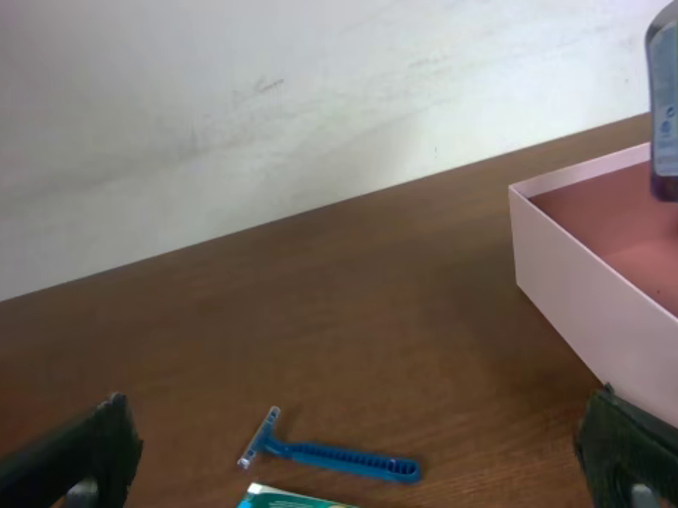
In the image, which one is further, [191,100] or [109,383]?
[191,100]

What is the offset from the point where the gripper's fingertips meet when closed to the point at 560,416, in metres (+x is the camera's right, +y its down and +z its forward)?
(0.130, 0.064, 0.173)

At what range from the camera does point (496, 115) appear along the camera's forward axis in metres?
0.593

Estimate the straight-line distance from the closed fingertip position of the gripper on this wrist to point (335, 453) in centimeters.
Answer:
21.2

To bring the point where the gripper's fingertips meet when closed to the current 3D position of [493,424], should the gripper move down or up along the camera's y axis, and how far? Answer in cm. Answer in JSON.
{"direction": "down", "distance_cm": 7.1}

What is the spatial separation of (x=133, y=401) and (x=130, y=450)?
34.3cm

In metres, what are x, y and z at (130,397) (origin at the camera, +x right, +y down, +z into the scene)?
(-0.180, 0.124, 0.404)

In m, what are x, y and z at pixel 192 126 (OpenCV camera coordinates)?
(-0.181, -0.159, 0.580)

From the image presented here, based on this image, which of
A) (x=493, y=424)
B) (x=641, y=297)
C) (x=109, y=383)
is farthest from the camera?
(x=109, y=383)

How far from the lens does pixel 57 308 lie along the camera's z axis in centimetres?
60.3

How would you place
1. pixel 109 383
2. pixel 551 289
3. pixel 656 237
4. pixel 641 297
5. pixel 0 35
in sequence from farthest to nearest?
pixel 0 35 → pixel 109 383 → pixel 656 237 → pixel 551 289 → pixel 641 297

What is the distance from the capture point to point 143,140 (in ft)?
1.920

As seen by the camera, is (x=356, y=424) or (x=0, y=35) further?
(x=0, y=35)

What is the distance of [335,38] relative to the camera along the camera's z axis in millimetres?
539

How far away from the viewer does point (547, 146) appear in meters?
0.601

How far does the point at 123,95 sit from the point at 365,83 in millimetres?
291

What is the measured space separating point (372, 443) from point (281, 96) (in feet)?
1.406

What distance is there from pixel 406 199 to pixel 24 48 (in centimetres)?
47.2

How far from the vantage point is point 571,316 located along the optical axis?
29.2 cm

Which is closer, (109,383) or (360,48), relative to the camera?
(109,383)

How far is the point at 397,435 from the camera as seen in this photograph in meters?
0.292

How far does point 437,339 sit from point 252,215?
367 millimetres

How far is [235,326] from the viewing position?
451 millimetres

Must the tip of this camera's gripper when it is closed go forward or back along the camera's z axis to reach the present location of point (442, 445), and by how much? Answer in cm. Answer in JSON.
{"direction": "forward", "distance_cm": 18.1}

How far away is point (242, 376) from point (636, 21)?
617 millimetres

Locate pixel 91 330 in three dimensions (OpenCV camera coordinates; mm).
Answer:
(-277, 86, 526)

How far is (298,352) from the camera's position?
15.42 inches
